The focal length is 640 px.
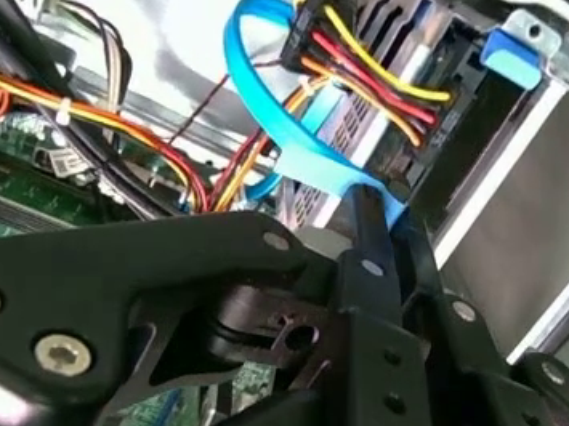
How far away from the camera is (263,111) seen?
0.558ft

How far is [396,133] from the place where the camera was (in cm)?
19.4

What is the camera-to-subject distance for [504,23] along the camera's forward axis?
0.169m

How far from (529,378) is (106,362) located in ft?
0.256

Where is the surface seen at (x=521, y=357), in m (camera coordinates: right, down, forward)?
(0.046, 0.028, 0.118)

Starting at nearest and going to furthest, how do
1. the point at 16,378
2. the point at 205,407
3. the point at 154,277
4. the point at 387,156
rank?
the point at 16,378, the point at 154,277, the point at 387,156, the point at 205,407

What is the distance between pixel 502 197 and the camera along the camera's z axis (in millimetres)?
304

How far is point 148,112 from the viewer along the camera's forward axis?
0.341m

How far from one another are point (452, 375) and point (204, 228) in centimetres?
4.9

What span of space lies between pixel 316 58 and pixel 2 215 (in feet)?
0.729

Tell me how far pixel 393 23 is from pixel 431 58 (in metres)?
0.036

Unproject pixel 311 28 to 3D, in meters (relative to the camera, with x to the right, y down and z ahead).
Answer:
(0.008, -0.050, 0.179)

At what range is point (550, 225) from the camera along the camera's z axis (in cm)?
25.2

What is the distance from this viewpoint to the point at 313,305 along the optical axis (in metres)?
0.111

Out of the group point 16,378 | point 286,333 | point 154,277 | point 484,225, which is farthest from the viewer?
point 484,225

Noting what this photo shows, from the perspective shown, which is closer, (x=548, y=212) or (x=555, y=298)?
(x=555, y=298)

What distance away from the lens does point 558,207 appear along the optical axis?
0.821 feet

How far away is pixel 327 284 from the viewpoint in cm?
11.8

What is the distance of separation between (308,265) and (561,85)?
107mm

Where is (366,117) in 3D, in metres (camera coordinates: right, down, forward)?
(0.027, -0.031, 0.209)

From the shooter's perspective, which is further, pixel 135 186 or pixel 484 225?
pixel 484 225

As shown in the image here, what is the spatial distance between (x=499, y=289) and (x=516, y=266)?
1.3 cm

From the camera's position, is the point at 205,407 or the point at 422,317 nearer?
the point at 422,317
